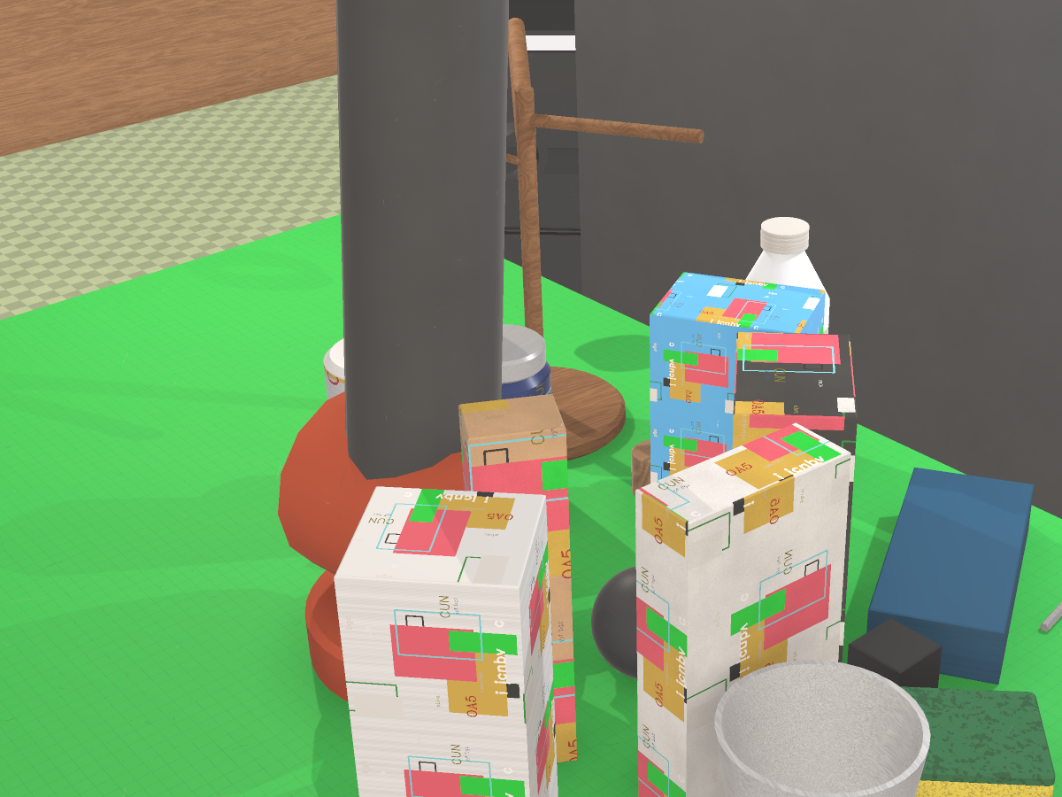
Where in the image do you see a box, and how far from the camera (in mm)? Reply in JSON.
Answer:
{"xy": [732, 591], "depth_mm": 718}

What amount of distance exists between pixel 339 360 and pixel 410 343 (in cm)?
18.3

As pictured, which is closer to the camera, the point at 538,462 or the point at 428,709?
the point at 428,709

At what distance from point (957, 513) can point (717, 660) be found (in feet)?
0.966

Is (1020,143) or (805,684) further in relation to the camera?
(1020,143)

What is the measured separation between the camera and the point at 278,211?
3.602m

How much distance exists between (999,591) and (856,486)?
180 millimetres

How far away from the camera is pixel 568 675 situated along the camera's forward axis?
2.666 ft

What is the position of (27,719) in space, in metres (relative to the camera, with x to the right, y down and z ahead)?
(-0.273, 0.174, 0.886)

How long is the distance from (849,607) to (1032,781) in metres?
0.199

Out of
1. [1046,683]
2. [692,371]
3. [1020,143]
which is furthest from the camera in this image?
[1020,143]

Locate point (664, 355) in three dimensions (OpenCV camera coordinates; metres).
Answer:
(0.078, -0.025, 0.959)

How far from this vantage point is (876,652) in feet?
2.800

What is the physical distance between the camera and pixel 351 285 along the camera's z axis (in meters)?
0.814

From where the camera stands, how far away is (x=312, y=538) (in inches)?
34.52

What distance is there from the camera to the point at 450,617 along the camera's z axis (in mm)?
656

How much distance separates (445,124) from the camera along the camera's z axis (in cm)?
76.4

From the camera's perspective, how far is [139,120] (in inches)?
164.74
